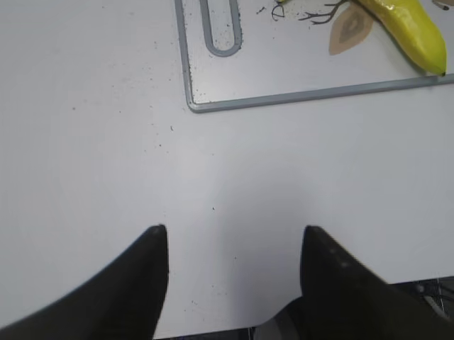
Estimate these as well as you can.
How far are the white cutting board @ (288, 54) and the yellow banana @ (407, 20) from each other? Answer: 11.9 cm.
